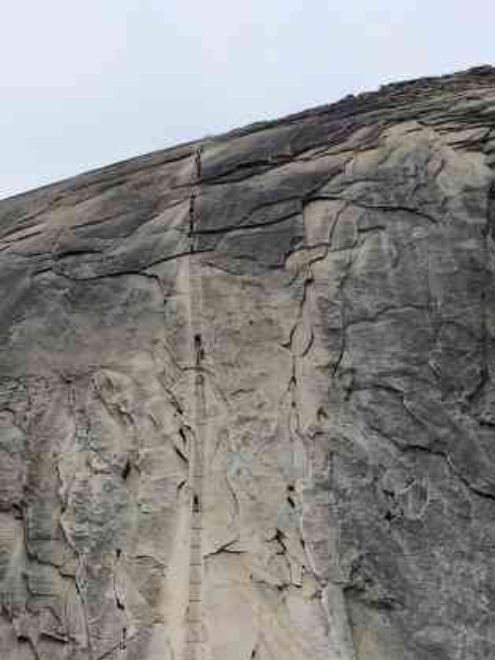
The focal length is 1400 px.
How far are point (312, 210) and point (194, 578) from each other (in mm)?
8637

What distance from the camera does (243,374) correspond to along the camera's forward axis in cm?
2495

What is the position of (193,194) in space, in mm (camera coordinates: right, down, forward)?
(-1098, -2729, 28281)

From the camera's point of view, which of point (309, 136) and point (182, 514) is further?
point (309, 136)

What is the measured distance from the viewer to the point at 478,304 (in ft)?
84.7

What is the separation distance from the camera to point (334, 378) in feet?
81.2

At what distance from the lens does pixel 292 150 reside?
94.0ft

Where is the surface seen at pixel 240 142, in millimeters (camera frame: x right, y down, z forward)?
(-153, -3956, 29677)

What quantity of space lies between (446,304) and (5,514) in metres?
8.79

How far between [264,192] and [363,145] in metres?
2.27

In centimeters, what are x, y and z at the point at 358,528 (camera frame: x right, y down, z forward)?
(179, 320, 2264)

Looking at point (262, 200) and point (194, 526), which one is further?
point (262, 200)

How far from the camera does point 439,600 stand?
2217cm

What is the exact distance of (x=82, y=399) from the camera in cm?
2526

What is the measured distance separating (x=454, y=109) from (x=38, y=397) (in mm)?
10335

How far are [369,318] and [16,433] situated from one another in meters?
6.73

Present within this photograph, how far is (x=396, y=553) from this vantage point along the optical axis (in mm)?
22588

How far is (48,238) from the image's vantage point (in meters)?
28.2

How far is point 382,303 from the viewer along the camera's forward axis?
25.7 meters

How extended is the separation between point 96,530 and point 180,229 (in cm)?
708

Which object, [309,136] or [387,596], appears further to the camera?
[309,136]
